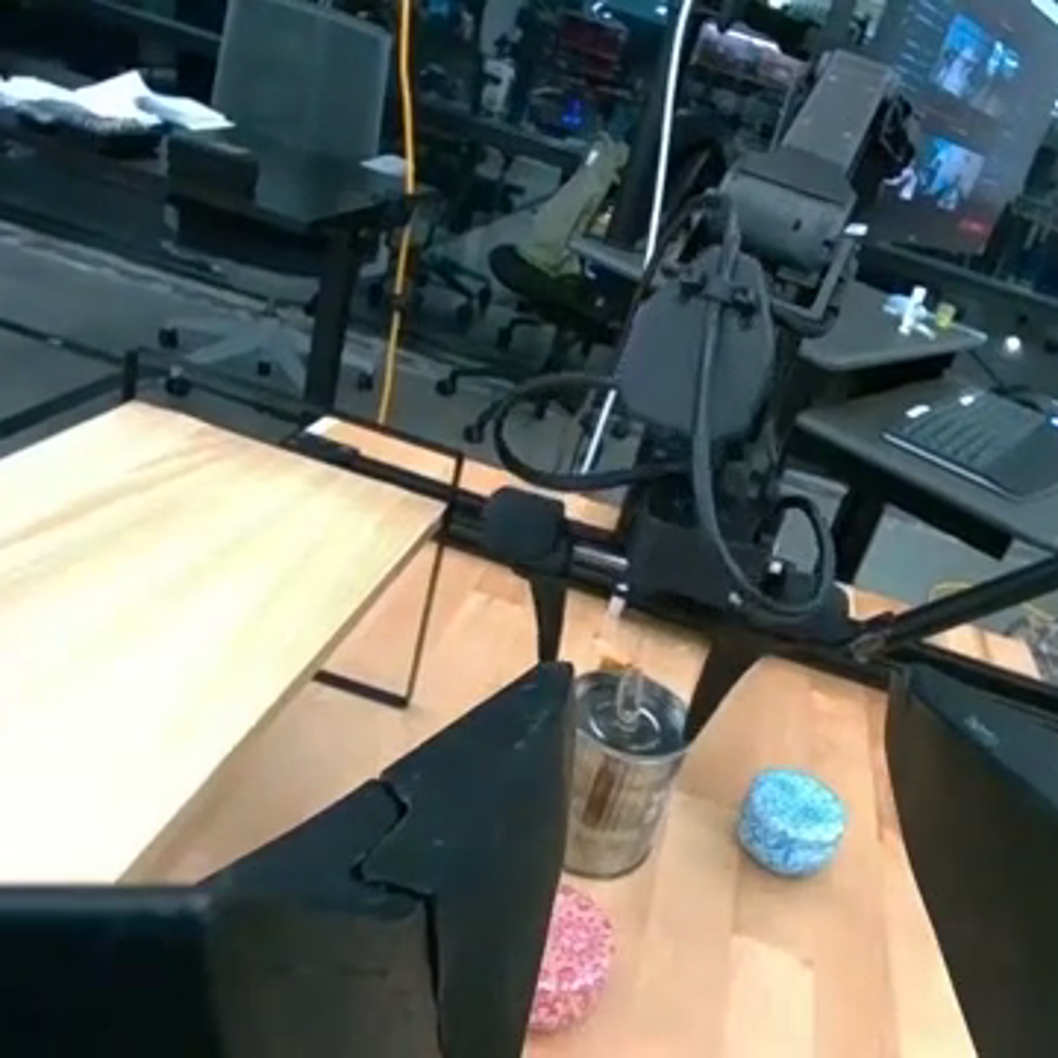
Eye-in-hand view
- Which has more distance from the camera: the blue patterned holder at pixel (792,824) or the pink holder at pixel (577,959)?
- the blue patterned holder
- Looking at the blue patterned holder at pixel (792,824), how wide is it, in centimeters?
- around 5.8 cm
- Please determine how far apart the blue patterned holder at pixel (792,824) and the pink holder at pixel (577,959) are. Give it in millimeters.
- around 175 mm
